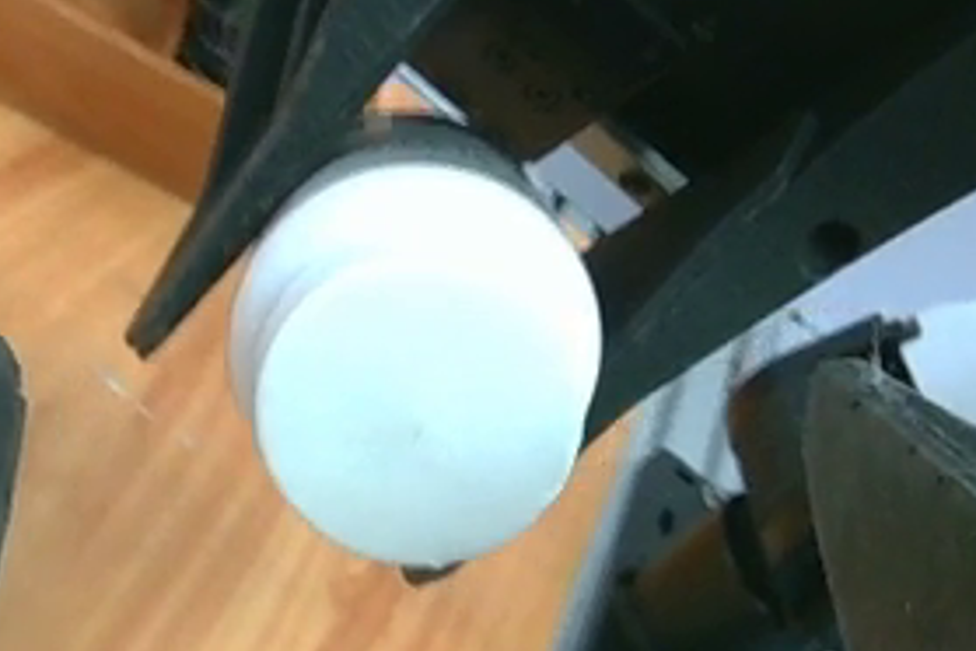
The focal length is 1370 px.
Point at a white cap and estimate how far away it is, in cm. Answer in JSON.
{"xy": [418, 320], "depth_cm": 15.7}
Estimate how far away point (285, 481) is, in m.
0.161
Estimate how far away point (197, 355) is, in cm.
48.5
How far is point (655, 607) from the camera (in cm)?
49.4
